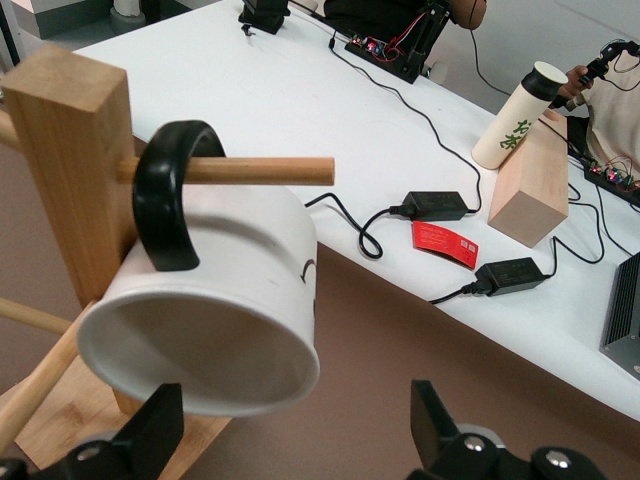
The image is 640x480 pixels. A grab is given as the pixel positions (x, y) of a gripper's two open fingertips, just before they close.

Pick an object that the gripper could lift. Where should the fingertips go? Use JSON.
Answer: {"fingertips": [[496, 258], [521, 301]]}

